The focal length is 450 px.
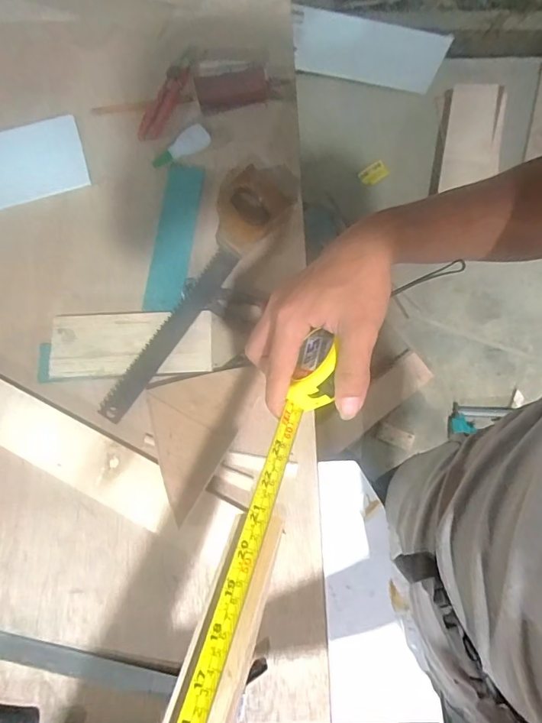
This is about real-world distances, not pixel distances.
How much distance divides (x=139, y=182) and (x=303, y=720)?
0.709m

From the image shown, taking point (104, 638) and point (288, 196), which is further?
point (288, 196)

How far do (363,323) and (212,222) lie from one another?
39.2cm

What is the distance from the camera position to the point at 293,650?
0.496 m

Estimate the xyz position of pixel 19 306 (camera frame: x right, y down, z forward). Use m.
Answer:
(-0.345, -0.075, 0.613)

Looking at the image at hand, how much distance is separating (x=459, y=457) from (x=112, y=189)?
581 millimetres

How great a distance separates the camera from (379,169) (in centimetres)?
172.7

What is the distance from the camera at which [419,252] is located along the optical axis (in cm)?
34.3

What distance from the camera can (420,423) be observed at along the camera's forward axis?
1456 millimetres

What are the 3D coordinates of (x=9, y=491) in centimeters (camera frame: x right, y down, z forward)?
(-32.1, 15.9, 54.8)

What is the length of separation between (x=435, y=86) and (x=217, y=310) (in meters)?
1.699

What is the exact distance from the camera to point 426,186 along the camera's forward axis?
182.8cm

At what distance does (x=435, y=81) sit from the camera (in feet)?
5.754

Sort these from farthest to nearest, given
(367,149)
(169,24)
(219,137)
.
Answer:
(367,149) → (169,24) → (219,137)

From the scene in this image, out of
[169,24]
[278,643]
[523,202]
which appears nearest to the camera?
[523,202]

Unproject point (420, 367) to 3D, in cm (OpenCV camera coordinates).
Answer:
(49.8, 1.9, 149.0)

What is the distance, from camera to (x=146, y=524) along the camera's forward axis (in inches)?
20.26

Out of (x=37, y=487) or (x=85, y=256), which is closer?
(x=37, y=487)

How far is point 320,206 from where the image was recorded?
5.547 ft

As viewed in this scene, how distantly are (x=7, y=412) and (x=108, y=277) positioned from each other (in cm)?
21.5

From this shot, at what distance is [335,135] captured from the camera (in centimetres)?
169.9

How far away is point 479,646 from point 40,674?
0.462 metres

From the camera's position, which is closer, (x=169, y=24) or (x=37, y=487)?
(x=37, y=487)
